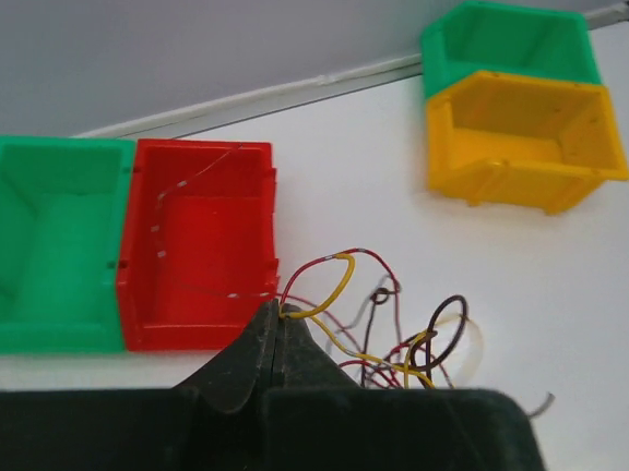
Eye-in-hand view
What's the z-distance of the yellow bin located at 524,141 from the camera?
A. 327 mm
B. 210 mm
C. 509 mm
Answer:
C
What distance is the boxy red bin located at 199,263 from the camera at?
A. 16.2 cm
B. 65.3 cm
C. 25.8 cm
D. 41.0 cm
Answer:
D
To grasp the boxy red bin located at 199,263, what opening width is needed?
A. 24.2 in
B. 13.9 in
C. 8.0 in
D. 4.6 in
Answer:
D
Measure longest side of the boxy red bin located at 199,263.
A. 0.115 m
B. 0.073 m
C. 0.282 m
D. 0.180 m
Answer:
D
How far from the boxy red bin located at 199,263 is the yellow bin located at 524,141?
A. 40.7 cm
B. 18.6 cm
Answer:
A
